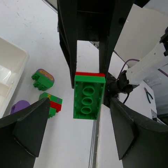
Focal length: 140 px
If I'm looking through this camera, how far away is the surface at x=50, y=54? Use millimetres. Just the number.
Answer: 507
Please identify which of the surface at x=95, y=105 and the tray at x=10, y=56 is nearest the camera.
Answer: surface at x=95, y=105
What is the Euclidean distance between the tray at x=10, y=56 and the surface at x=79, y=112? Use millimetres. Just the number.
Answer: 267
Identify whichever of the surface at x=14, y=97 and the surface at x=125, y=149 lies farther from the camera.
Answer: surface at x=14, y=97
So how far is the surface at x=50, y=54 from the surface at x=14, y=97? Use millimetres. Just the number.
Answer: 213
